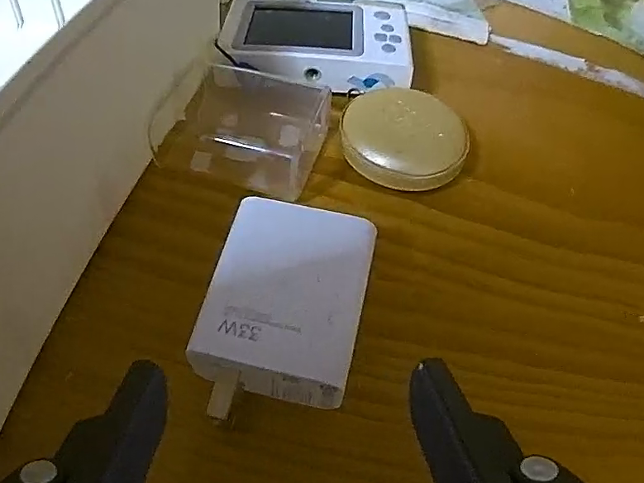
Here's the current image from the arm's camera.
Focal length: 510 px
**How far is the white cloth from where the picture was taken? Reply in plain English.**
I can't spot any white cloth.

